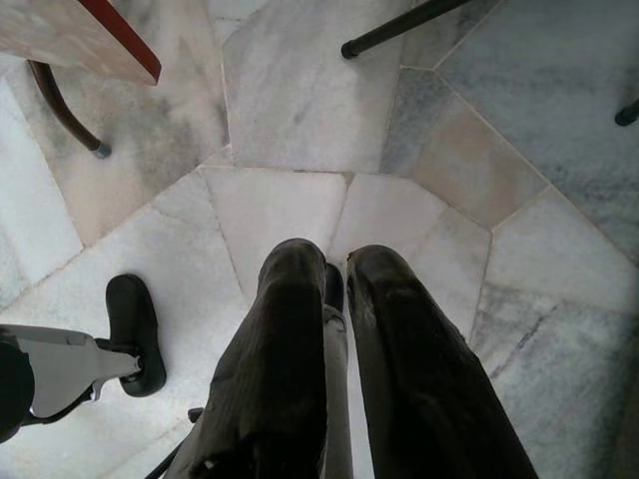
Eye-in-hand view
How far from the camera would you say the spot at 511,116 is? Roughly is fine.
62 centimeters
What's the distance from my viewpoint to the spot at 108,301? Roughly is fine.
63 centimeters
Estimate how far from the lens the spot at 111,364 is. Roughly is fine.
52 centimeters
